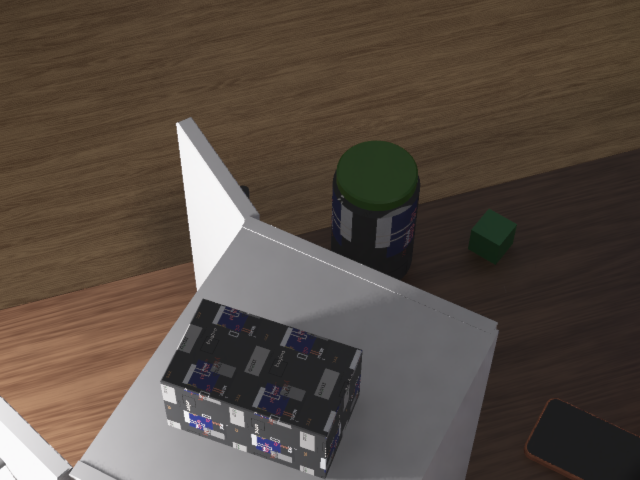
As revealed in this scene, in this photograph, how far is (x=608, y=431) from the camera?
4.009ft

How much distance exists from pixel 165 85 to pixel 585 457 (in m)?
1.735

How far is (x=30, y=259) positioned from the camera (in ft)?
8.149

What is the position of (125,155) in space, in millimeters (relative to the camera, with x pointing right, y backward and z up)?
(-397, -2638, 173)

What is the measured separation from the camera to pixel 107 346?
1282mm

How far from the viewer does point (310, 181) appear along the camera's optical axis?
2.602 meters

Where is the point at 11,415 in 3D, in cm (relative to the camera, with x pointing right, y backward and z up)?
(-22.0, -92.2, -12.5)

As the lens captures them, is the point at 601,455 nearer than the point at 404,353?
No

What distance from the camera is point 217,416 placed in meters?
0.877

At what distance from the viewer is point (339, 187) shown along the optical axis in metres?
1.227

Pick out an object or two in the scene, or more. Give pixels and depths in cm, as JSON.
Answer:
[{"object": "block", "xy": [492, 236], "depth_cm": 132.3}]

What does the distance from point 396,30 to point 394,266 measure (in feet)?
5.373

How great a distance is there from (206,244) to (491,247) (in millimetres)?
319

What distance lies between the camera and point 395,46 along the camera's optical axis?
9.270 ft

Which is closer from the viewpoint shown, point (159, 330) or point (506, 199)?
point (159, 330)

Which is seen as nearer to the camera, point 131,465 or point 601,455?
point 131,465

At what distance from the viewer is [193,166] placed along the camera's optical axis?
3.596ft

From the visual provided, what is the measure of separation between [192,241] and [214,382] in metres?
0.368
